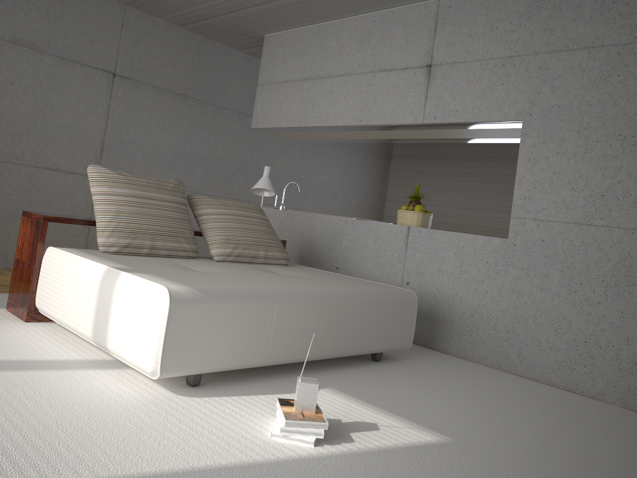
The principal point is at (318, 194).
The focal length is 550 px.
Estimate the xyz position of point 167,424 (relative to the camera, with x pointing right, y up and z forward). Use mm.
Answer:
(-635, -963, 2306)

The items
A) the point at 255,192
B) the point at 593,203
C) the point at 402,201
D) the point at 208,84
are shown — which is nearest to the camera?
the point at 593,203

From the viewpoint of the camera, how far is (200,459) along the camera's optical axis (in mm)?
2037

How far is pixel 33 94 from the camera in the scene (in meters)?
5.82

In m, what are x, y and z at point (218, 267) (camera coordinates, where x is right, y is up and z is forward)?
(-0.70, -0.51, 3.87)

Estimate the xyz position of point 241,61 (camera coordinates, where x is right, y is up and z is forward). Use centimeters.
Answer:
(-108, 188, 773)

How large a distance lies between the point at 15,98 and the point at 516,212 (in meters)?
5.02

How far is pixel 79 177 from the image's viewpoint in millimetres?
6218

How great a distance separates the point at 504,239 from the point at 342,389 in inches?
77.0

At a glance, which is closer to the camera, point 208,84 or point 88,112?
point 88,112

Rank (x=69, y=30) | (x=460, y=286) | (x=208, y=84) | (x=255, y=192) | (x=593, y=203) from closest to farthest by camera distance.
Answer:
1. (x=593, y=203)
2. (x=460, y=286)
3. (x=255, y=192)
4. (x=69, y=30)
5. (x=208, y=84)

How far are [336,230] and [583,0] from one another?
2.96 m

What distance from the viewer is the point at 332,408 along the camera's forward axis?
281 centimetres

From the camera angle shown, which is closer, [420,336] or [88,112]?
[420,336]

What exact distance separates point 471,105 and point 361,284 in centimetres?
187

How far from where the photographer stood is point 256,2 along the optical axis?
584 centimetres

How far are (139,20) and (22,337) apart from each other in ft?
14.6

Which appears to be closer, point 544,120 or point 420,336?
point 544,120

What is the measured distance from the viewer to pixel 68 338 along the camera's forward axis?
3413 mm

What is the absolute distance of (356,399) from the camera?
3015 mm

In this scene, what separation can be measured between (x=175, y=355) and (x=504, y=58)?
139 inches

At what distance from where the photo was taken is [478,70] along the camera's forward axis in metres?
4.73

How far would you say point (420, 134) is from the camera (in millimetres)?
5602
